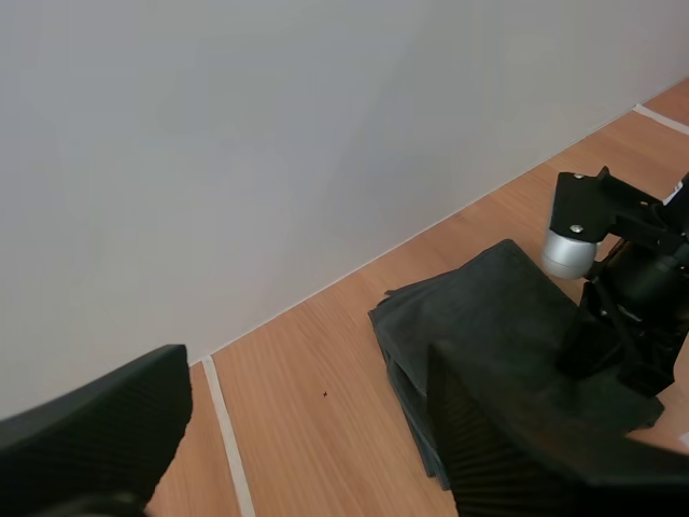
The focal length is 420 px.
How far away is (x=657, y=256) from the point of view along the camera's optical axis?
0.24 metres

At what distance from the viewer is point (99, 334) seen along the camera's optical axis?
0.39 m

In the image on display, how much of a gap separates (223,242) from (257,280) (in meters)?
0.07

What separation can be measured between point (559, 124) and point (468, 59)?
181 millimetres

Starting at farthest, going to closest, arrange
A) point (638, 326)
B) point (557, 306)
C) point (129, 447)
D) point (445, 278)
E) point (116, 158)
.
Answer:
point (445, 278), point (557, 306), point (116, 158), point (638, 326), point (129, 447)

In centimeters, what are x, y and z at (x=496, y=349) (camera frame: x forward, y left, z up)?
(38.0, -13.3, -8.8)

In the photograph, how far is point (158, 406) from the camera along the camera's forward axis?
0.10m

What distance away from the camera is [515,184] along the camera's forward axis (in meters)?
0.51

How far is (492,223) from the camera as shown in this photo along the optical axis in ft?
1.58

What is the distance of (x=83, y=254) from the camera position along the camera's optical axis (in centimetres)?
33.2

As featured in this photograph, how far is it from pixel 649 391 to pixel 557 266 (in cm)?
9.2

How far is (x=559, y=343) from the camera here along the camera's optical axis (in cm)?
36.7

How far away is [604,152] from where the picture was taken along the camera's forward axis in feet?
1.63

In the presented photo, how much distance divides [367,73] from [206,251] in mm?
210

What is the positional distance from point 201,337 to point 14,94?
0.29 meters

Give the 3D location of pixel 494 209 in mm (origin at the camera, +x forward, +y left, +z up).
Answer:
(494, -170, 51)

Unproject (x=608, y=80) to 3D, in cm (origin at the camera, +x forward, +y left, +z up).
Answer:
(47.2, -29.3, 19.6)

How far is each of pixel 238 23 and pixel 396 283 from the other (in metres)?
0.30

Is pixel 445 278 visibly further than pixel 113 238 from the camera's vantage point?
Yes

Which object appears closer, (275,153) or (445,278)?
(275,153)

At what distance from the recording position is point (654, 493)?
48 millimetres

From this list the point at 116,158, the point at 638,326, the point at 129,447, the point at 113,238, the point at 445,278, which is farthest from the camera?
the point at 445,278

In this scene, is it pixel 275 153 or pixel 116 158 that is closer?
pixel 116 158
